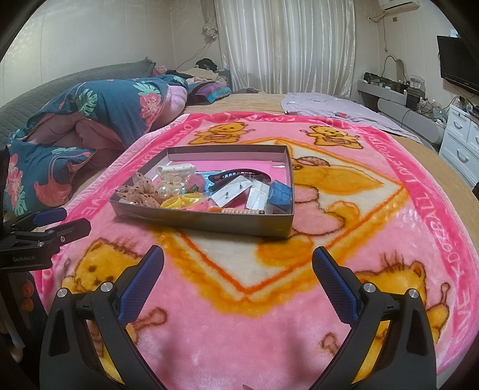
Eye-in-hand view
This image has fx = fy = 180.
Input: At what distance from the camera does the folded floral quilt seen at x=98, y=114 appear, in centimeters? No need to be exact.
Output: The distance from the camera to the folded floral quilt seen at x=98, y=114 is 42cm.
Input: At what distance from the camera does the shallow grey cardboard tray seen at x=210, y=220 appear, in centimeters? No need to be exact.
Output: The distance from the camera to the shallow grey cardboard tray seen at x=210, y=220 is 23cm.
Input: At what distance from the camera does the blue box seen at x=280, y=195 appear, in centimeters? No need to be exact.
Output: The distance from the camera to the blue box seen at x=280, y=195 is 25cm.
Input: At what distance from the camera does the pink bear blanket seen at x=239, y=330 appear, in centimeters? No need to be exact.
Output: The distance from the camera to the pink bear blanket seen at x=239, y=330 is 14cm.
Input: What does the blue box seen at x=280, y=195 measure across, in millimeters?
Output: Width-wise, the blue box seen at x=280, y=195 comes in at 37mm.
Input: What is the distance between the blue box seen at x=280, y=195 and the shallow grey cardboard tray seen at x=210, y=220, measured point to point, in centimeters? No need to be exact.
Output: The segment joining the blue box seen at x=280, y=195 and the shallow grey cardboard tray seen at x=210, y=220 has a length of 10cm.
